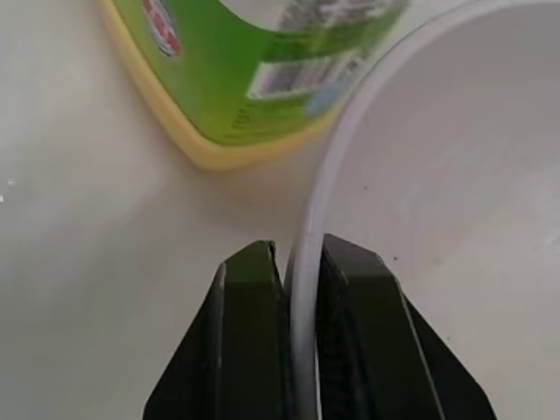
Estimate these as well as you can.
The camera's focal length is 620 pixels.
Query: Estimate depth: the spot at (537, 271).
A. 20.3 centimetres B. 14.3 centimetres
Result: B
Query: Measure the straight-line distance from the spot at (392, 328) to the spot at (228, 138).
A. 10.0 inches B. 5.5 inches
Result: B
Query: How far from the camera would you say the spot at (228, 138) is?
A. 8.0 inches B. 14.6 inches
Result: A
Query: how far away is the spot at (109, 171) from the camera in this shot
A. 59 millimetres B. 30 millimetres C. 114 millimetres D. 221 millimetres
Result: D
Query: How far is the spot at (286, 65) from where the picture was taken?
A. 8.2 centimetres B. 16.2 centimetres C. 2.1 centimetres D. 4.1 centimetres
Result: B
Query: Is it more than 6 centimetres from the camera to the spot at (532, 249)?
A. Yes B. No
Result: A
